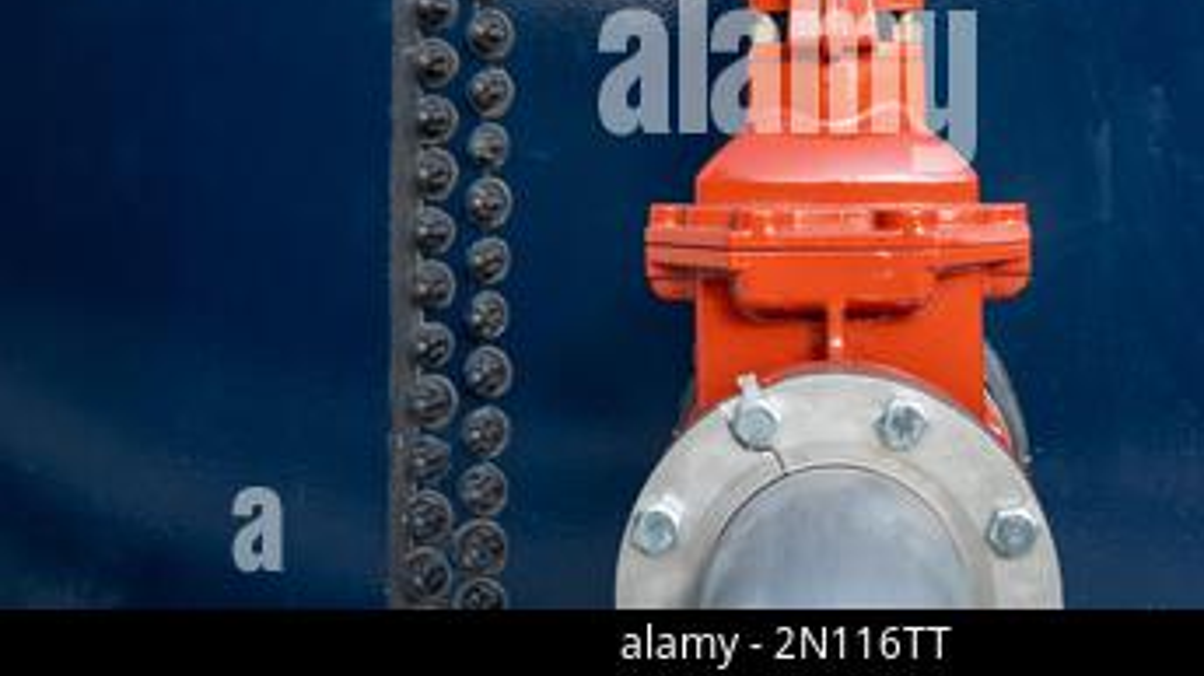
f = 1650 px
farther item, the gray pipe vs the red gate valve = The red gate valve
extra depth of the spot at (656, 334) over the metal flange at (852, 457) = 0.46m
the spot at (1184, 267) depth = 1.49m
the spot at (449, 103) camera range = 1.46m
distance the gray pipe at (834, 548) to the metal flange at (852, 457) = 0.09m
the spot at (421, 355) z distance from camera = 1.45m
